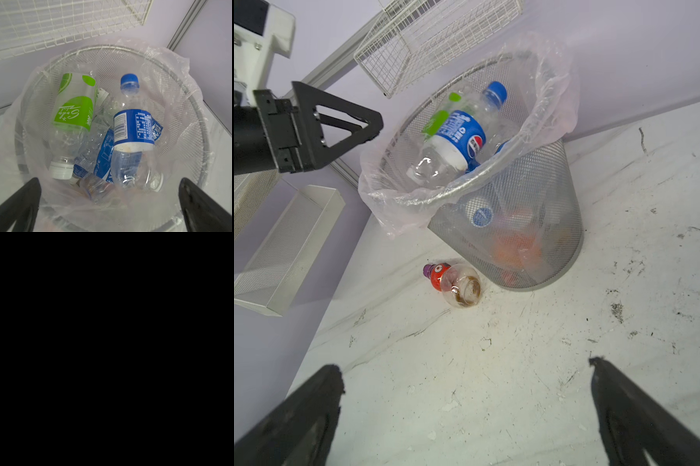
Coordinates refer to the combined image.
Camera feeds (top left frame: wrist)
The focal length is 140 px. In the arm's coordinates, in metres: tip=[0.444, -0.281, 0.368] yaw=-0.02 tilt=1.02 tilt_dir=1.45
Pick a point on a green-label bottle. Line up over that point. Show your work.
Green-label bottle: pixel (75, 112)
Going straight down, the gripper lands at: (90, 195)
Offset right in the picture ≈ -0.038 m
Offset up in the picture ≈ 0.088 m
Picture right, in the arm's axes = (cos(yaw), sin(yaw)) = (cos(-0.02), sin(-0.02)) = (1.000, -0.020)
Picture up, in the arm's axes = (-sin(yaw), cos(yaw)) = (0.020, 1.000)
Move = offset right × picture right + offset up × picture up = -0.038 × (1.000, -0.020) + 0.088 × (0.020, 1.000) = (-0.036, 0.089) m
New position = tip + move = (0.444, -0.281) + (-0.036, 0.089) = (0.408, -0.192) m
Distance to move = √((-0.036)² + 0.089²) = 0.096 m
Lined up before moving (within 0.02 m)? 0.096 ≥ 0.02, so no
